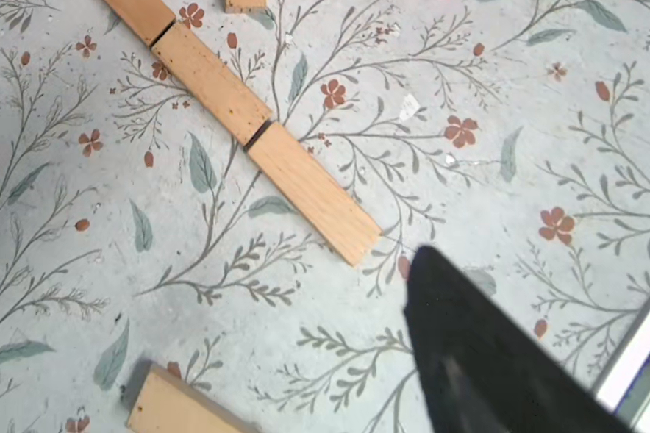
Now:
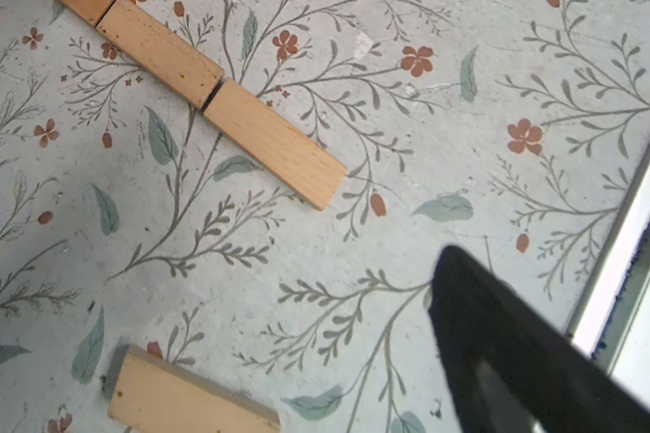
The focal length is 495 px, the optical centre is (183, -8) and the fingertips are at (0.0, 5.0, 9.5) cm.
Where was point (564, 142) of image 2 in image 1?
[594, 236]
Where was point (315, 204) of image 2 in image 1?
[345, 258]
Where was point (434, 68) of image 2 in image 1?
[476, 141]
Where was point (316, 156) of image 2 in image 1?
[352, 212]
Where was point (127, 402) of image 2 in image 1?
[146, 417]
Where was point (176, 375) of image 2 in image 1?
[193, 399]
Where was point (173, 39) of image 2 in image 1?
[225, 71]
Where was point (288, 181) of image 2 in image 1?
[321, 231]
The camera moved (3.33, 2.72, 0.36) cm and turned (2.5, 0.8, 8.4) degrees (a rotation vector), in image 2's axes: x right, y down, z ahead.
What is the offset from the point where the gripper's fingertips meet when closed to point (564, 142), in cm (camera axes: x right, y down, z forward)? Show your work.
Same point in image 1: (594, 236)
Lens distortion: small
Corrected for the turn = (594, 236) rotated by (-2.5, -0.8, -8.4) degrees = (623, 197)
Parallax in x = 623 - 564 = 59 px
Pixels from centre = 623 - 183 = 440 px
Depth = (focal length * move right - pixels from centre * move ahead) / parallax = (495 * 3.33 - 440 * 0.36) / 59 = (1648.35 - 158.4) / 59 = 1489.95 / 59 = 25.3 cm
Right of the camera: about 19.5 cm
Down from the camera: about 7.2 cm
Offset = (right, down, depth) - fingertips = (19.5, 7.2, 25.3) - (0.0, 5.0, 9.5) = (19.5, 2.2, 15.8) cm
Between the fingers? no
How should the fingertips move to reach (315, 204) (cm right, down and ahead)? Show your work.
Same point in image 1: (345, 258)
Lens distortion: small
Corrected for the turn = (345, 258) rotated by (-2.5, -0.8, -8.4) degrees = (380, 258)
Parallax in x = 380 - 315 = 65 px
Pixels from centre = 380 - 183 = 197 px
Depth = (focal length * move right - pixels from centre * move ahead) / parallax = (495 * 3.33 - 197 * 0.36) / 65 = (1648.35 - 70.92) / 65 = 1577.43 / 65 = 24.3 cm
Right of the camera: about 6.5 cm
Down from the camera: about 9.8 cm
Offset = (right, down, depth) - fingertips = (6.5, 9.8, 24.3) - (0.0, 5.0, 9.5) = (6.5, 4.8, 14.8) cm
Between the fingers? no
